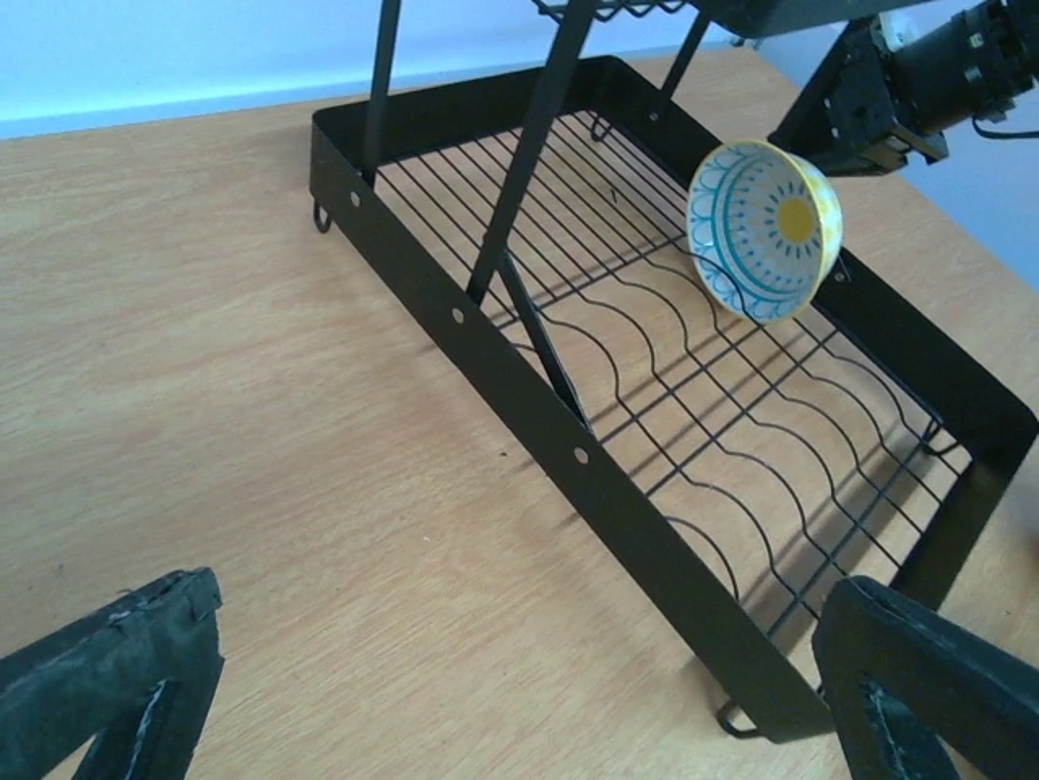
- In this image, is the yellow-dotted bowl seen at column 767, row 226 narrower than 70 mm?
- no
- Along the viewing direction, how far away is the yellow-dotted bowl seen at column 767, row 226?
- 443 mm
- Based on this photo, what's the distance between the yellow-dotted bowl seen at column 767, row 226 and the dish rack seen at column 749, row 463?
- 169 mm
